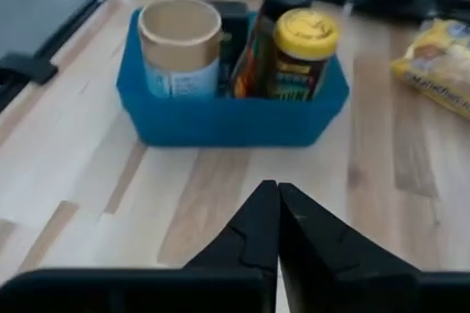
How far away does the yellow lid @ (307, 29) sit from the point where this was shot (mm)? 265 mm from the camera.
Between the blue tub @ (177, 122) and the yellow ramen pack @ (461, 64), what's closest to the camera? It's the blue tub.
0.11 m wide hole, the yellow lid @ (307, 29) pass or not Yep.
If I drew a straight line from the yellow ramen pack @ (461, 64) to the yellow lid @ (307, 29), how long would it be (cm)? 21.3 cm or so.
